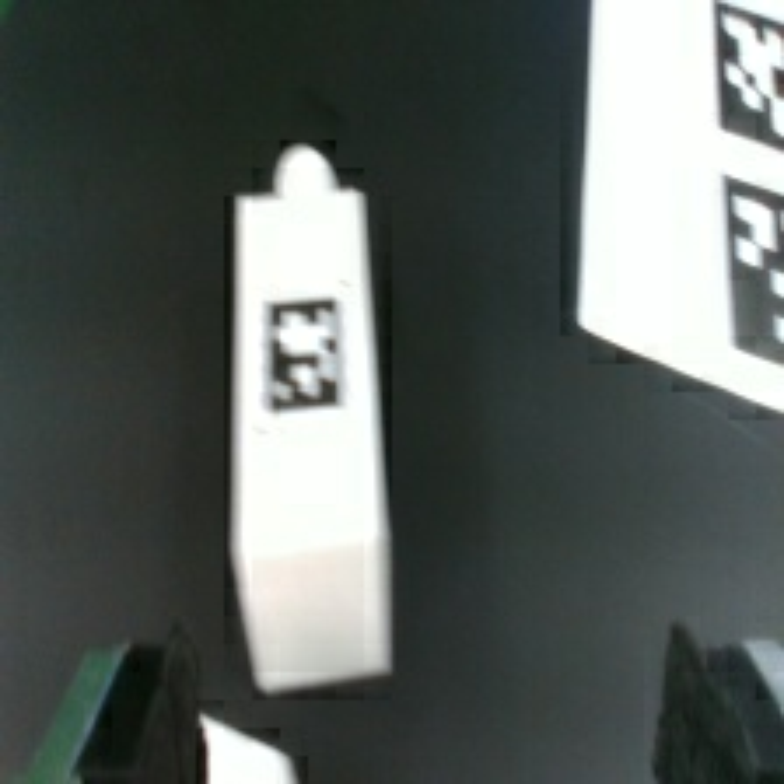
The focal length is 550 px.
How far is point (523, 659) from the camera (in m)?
0.162
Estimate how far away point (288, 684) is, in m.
0.157
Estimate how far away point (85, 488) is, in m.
0.173
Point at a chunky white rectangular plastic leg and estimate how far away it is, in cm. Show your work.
Location: (309, 495)
Endpoints: (233, 423), (377, 413)
Span in pixels = √((377 − 233)² + (423 − 413)²) = 144 px
Physical span ≈ 3.7 cm
Distance from the camera = focal length × physical span / span in pixels = 550 × 3.7 / 144 = 14.1 cm
